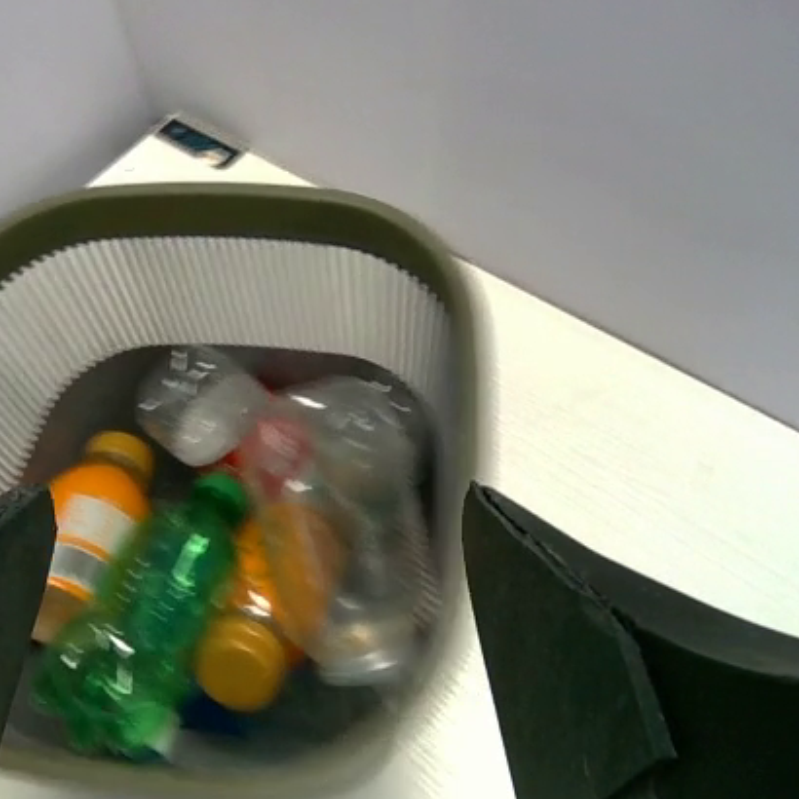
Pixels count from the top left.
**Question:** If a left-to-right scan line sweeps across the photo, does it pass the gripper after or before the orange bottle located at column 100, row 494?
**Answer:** After.

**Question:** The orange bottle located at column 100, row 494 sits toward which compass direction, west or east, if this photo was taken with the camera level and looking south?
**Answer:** East.

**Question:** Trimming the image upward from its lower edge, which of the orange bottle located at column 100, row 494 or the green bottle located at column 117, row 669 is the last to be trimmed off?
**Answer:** The orange bottle.

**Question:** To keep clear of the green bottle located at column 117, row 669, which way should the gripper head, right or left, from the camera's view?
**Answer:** Right.

